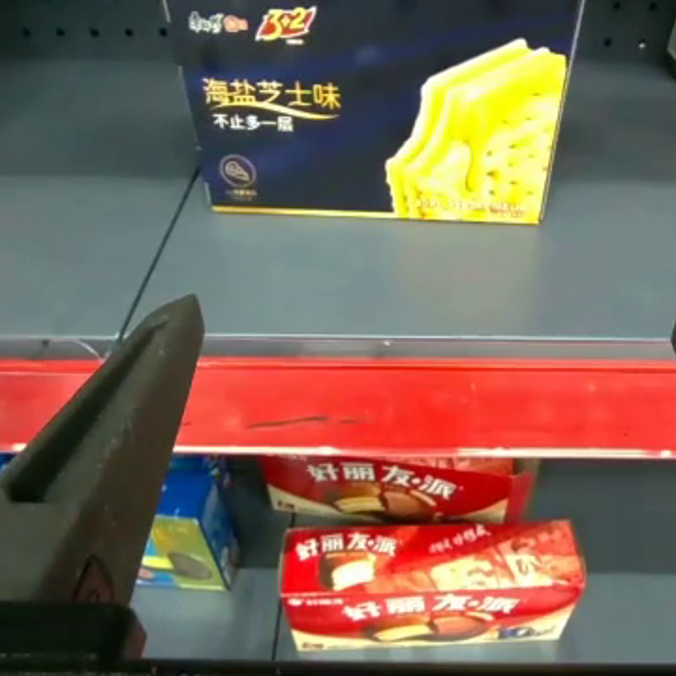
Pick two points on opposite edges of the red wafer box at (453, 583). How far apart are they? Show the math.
Actual size ≈ 24.4 cm
Opposite edges: (282, 590), (584, 578)
Size in pixels = √((584 - 282)² + (590 - 578)²) = 302 px
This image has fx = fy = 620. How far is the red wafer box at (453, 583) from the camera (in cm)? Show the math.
Distance from the camera = focal length · actual size / size in pixels = 620 · 24.4 / 302 = 50.1 cm
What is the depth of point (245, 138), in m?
0.292
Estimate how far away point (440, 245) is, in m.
0.305
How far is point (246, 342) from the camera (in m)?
0.241
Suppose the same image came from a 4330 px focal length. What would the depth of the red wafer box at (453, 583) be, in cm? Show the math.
Distance from the camera = focal length · actual size / size in pixels = 4330 · 24.4 / 302 = 349.8 cm
